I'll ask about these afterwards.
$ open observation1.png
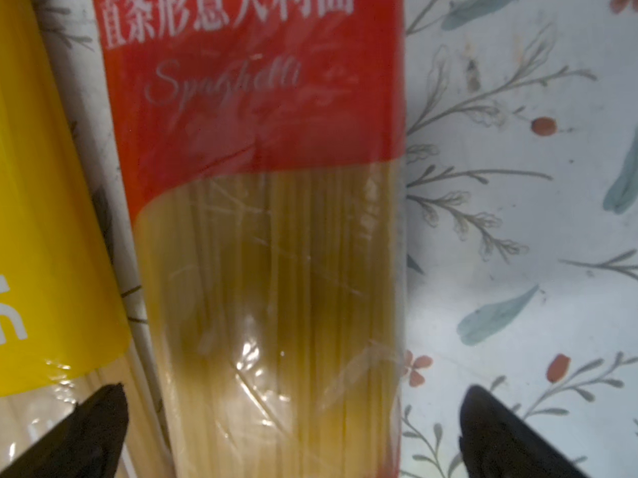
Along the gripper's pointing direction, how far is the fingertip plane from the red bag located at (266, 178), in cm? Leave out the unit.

1.5

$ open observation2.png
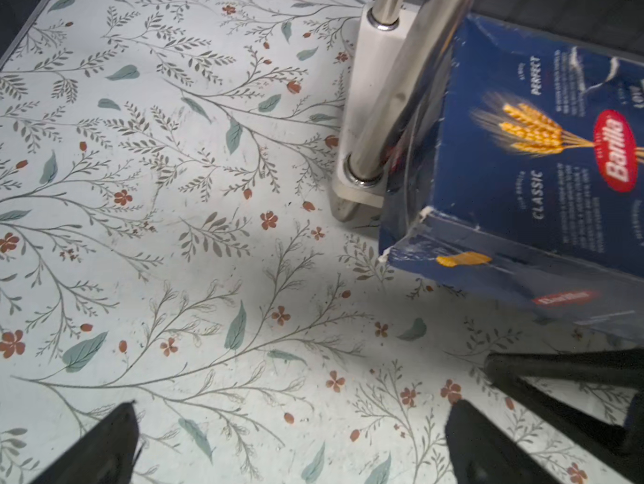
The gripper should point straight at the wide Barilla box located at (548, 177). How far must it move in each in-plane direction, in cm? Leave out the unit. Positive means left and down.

[-13.6, -4.0]

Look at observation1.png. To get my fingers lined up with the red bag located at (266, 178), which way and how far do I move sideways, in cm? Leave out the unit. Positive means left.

+0.5

